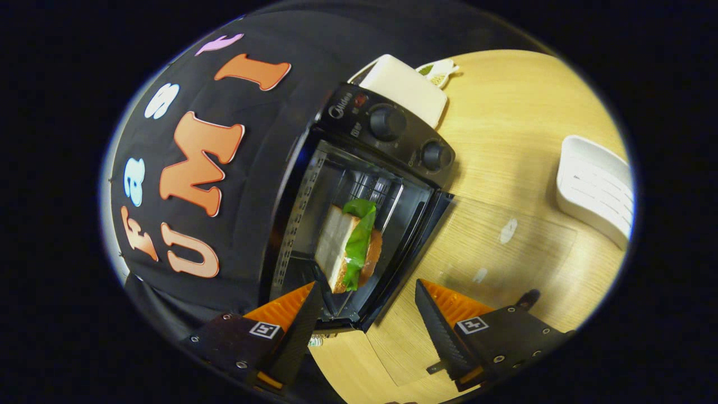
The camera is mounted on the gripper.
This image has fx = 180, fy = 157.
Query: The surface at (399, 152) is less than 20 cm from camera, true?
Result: Yes.
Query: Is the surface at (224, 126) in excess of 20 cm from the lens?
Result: Yes.
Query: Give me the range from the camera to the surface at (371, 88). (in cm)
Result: The camera is 18.9 cm from the surface at (371, 88).
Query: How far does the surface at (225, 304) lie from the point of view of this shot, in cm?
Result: Approximately 61.1 cm.
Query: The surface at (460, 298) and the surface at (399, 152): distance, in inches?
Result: ~5.7 in
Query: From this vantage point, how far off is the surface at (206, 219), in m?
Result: Somewhere near 0.470 m.
